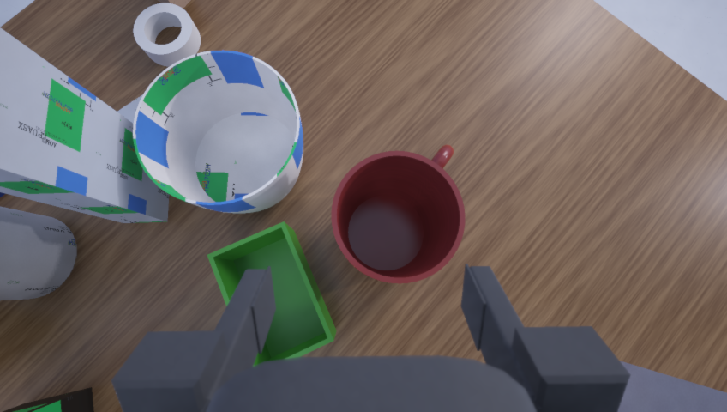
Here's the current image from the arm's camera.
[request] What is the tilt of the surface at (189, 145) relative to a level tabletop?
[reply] 80°.
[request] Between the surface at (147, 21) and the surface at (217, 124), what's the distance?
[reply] 4 in.
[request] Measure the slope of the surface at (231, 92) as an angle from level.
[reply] 82°.
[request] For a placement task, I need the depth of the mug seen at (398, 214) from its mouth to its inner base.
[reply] 3 in.
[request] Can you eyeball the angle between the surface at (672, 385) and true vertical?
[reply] 0°.
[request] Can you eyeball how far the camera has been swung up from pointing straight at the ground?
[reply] 11°.
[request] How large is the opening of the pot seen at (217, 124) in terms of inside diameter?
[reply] 4 in.
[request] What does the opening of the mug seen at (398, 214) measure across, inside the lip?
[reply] 3 in.
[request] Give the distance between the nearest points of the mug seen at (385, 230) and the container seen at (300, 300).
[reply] 1 in.
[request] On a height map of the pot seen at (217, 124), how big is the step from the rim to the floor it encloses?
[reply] 3 in.
